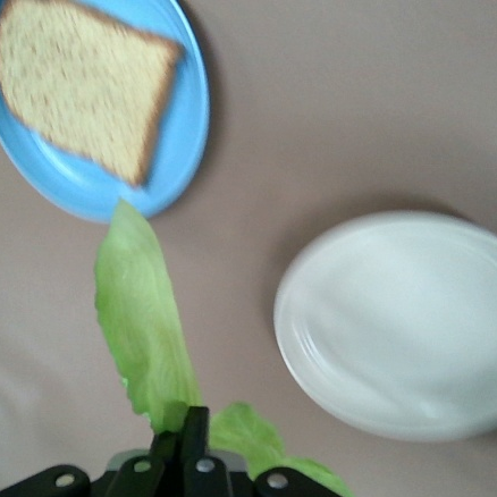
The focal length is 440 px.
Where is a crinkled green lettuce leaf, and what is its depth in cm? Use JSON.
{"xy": [136, 306], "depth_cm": 15.2}
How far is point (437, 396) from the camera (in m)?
0.37
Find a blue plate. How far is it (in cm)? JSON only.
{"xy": [70, 180], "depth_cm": 41.4}
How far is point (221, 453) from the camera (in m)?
0.13
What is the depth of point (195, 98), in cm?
32.7
